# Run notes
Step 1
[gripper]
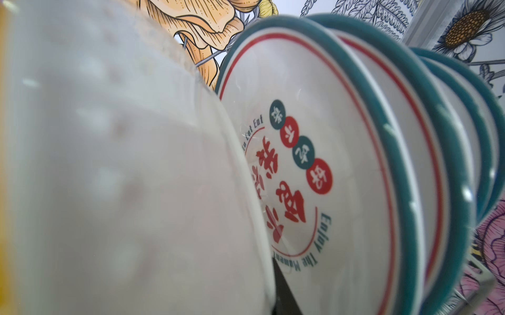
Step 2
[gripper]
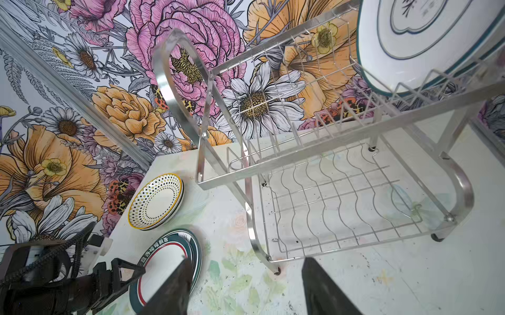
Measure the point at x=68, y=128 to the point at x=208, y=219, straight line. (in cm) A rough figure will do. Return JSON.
{"value_cm": 61}

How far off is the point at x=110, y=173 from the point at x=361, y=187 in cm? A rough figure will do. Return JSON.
{"value_cm": 93}

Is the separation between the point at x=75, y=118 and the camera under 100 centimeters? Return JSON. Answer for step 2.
{"value": true}

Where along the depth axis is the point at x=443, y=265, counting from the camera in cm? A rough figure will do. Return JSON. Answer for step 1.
{"value_cm": 6}

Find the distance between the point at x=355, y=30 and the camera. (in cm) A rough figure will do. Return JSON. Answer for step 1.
{"value_cm": 8}

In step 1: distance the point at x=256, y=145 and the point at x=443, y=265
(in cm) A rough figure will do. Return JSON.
{"value_cm": 11}

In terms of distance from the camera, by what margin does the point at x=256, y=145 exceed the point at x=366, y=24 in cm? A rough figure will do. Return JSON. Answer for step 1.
{"value_cm": 7}

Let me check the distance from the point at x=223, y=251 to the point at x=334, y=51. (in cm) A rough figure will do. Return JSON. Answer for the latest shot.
{"value_cm": 56}

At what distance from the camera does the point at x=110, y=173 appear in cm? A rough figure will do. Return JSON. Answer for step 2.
{"value_cm": 76}

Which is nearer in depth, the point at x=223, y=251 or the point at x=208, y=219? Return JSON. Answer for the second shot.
{"value": "point at x=223, y=251"}

